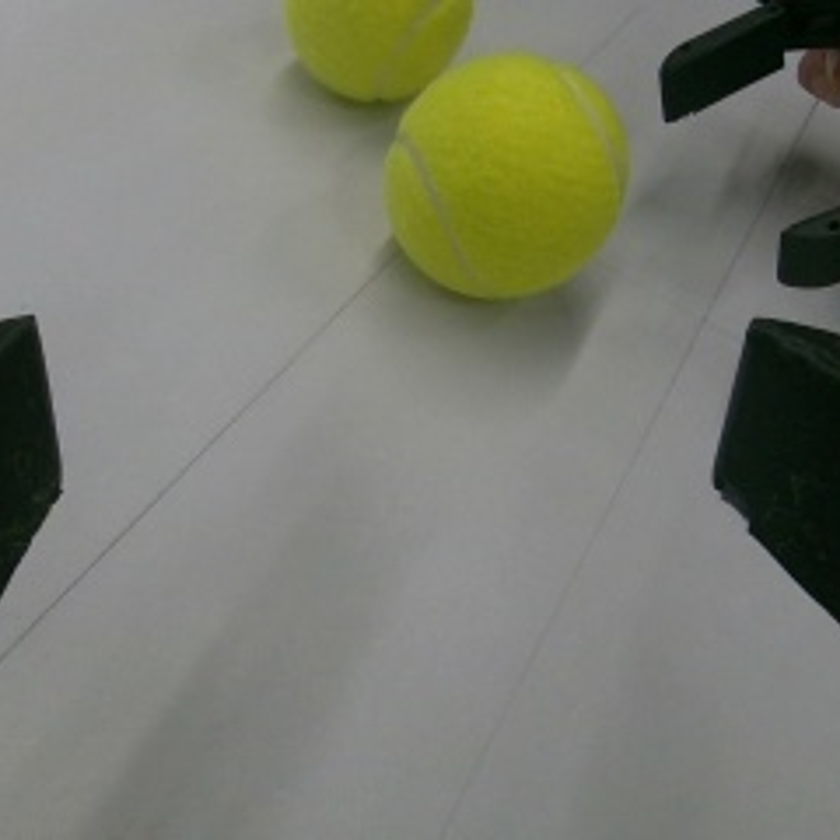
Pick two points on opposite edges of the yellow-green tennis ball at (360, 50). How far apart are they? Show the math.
Physical size: about 5.6 cm
Edges: (295, 50), (456, 50)
Size in the image = 456 - 295 = 161 px
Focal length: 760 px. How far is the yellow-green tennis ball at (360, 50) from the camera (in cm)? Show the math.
Distance = focal length * physical size / size in the image = 760 * 5.6 / 161 = 26.4 cm
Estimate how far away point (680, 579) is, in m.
0.193
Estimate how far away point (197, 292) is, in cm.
21.9
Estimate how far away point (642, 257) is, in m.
0.263
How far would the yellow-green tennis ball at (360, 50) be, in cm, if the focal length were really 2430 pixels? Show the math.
Distance = focal length * physical size / size in the image = 2430 * 5.6 / 161 = 84.5 cm
